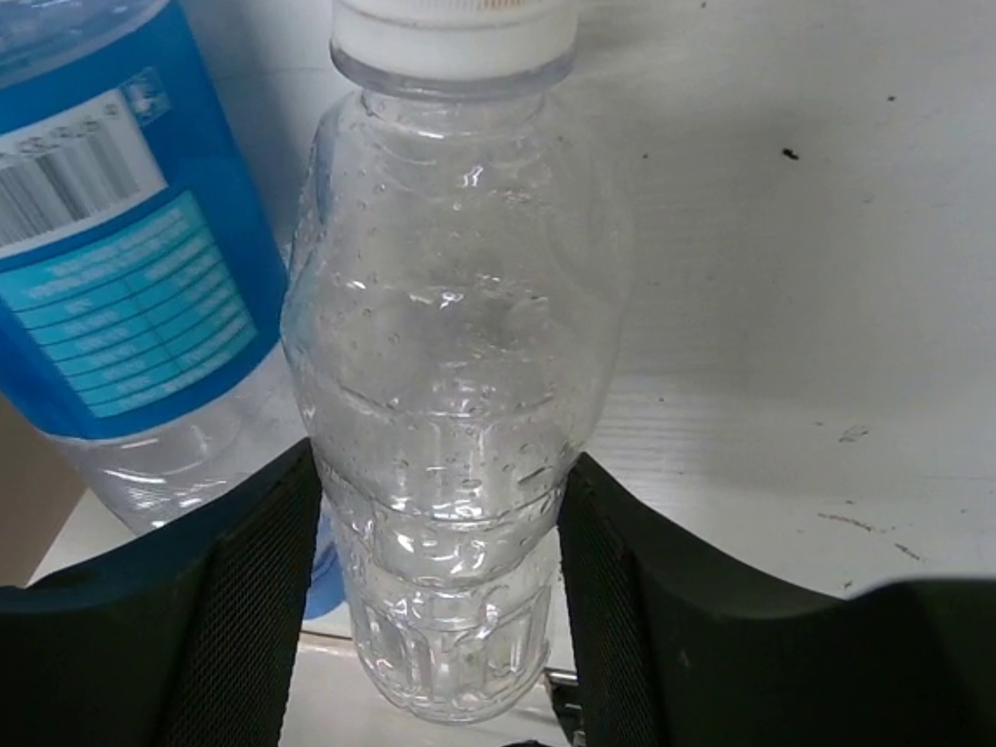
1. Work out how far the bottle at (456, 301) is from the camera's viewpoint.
About 11.0 centimeters
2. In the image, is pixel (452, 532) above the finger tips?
No
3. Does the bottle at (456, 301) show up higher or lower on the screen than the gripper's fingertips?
Higher
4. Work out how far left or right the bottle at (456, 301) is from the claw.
Right by 0.4 centimeters
